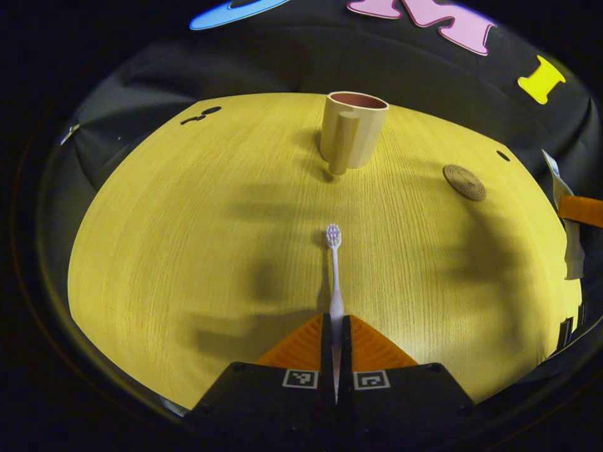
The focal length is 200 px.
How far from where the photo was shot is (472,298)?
0.143m

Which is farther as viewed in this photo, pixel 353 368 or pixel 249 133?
pixel 249 133

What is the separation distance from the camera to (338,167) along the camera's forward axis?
8.34 inches

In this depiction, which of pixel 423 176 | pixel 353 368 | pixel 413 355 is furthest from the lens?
pixel 423 176

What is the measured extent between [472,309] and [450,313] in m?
0.034

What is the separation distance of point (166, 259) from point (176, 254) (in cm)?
1.4

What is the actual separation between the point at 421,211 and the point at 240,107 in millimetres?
464

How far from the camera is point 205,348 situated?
0.131 m

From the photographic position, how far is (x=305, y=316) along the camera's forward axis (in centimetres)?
15.1

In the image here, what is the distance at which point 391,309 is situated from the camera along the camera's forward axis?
5.90 inches

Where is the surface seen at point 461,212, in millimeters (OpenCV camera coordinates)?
(214, -23, 210)

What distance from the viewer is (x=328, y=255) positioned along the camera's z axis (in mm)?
183

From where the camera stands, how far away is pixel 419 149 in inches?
11.36

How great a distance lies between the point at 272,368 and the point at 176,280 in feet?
0.492

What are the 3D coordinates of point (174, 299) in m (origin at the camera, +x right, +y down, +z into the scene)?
(-0.128, 0.078, 0.156)

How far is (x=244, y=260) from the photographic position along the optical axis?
182 millimetres

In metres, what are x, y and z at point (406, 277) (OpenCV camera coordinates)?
(0.097, 0.056, 0.166)

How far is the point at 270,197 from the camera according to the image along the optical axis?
0.736ft

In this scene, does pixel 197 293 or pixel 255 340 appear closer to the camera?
pixel 255 340

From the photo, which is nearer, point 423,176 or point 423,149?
point 423,176

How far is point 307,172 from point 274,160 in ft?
0.178

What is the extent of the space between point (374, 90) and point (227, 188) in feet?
1.544

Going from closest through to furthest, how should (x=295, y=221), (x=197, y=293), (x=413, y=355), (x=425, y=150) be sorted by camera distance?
(x=413, y=355)
(x=197, y=293)
(x=295, y=221)
(x=425, y=150)
